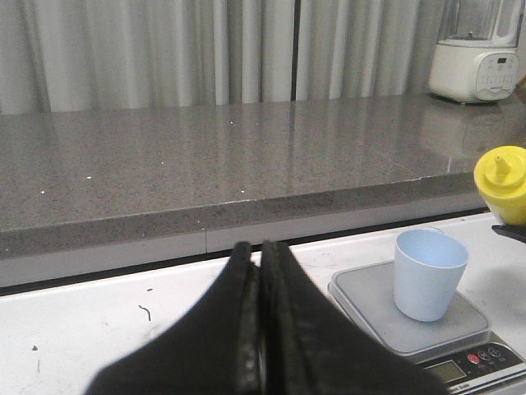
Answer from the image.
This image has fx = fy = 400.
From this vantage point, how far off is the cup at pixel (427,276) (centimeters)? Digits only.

42.1

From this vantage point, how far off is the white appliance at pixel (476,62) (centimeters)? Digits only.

114.9

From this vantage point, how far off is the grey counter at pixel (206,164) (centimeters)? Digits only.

73.8

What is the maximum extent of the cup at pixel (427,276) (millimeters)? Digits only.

103

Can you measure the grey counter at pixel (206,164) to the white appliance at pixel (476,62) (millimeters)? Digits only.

872

